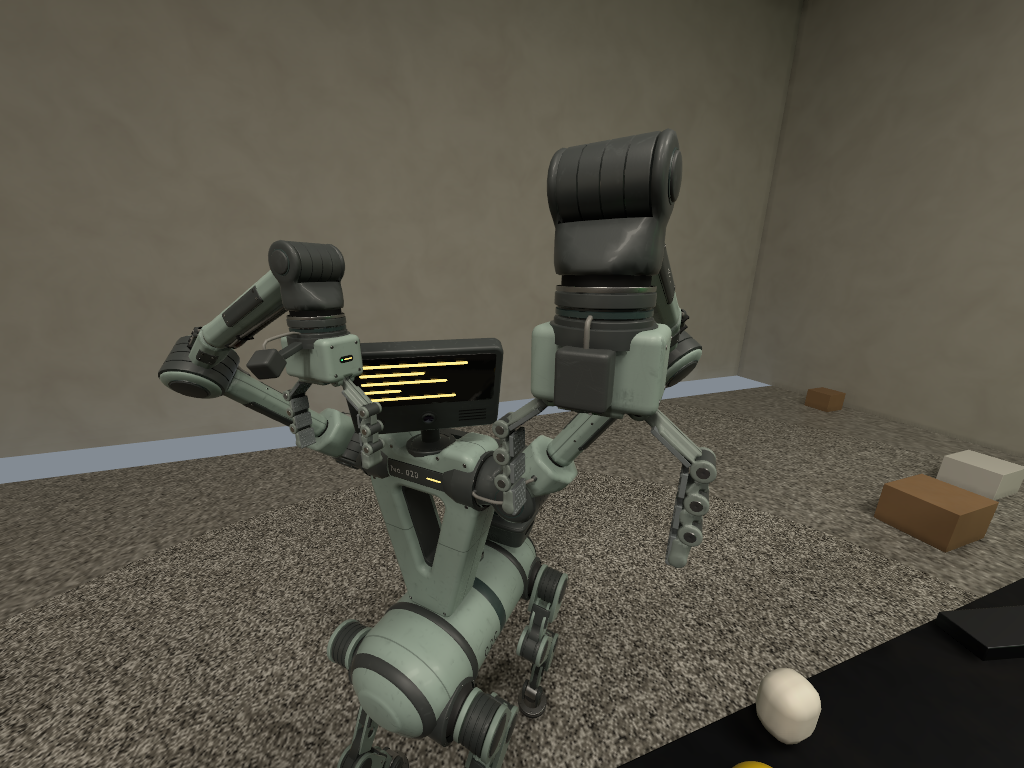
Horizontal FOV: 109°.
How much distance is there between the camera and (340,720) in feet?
3.82

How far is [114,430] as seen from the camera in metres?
3.03

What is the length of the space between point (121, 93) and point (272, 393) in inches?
138.74

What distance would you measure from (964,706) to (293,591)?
2.01 m

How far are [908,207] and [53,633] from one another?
6.17 m

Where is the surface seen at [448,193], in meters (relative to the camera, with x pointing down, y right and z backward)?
(-1.721, -0.574, -3.325)

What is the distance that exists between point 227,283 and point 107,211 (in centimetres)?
81.6

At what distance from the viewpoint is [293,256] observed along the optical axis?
1.271 feet

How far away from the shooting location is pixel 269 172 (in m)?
2.89

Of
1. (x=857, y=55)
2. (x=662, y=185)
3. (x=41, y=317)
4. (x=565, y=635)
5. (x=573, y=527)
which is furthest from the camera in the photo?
(x=857, y=55)

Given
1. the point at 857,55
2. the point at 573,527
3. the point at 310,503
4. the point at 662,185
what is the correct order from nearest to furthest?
the point at 662,185 → the point at 573,527 → the point at 310,503 → the point at 857,55

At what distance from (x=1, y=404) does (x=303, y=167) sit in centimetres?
287.8

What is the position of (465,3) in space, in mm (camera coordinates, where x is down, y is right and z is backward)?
(-3086, -377, -2987)

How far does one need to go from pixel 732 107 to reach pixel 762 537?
4.41m

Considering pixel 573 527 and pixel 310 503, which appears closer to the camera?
pixel 573 527

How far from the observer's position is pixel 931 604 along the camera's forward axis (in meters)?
1.56

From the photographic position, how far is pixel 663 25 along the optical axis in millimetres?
3512

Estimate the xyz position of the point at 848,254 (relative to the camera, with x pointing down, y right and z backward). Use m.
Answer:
(-1.307, 3.396, -3.716)

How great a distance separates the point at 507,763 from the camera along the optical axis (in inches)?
41.71

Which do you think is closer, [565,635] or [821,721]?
[821,721]

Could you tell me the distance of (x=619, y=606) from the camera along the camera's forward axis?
5.110ft

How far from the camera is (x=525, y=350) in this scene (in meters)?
3.98

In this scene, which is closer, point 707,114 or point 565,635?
point 565,635
